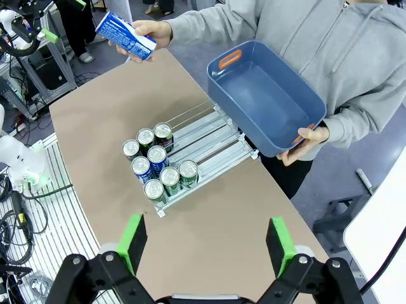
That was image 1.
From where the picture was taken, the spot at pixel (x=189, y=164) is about sixty centimetres away.
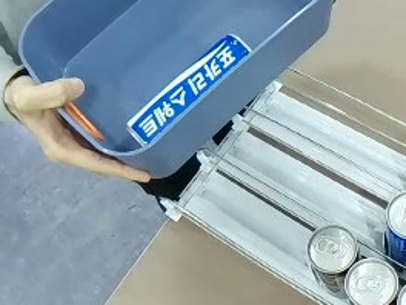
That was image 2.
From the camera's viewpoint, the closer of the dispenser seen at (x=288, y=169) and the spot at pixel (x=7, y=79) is the spot at pixel (x=7, y=79).
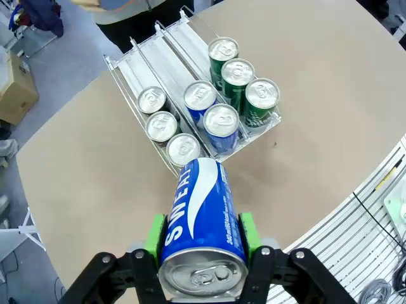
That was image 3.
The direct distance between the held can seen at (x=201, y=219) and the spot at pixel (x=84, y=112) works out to fifty-three centimetres.
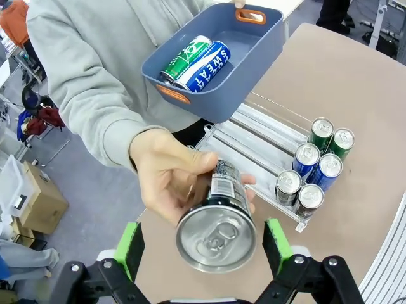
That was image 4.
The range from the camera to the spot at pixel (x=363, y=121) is fifty-seven centimetres.
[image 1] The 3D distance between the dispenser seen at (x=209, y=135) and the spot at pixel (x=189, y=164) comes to twenty-two centimetres.
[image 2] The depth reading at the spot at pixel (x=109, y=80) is fifty-nine centimetres.
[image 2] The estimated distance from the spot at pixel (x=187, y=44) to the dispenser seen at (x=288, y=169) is twenty-three centimetres.
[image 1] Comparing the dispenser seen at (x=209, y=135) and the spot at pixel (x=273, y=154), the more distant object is the dispenser seen at (x=209, y=135).
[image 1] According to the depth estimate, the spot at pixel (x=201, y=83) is one hundred ninety-eight centimetres from the camera.
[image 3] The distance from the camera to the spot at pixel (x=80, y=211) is forty-eight centimetres.
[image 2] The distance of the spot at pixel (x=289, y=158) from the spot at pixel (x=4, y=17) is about forty centimetres.
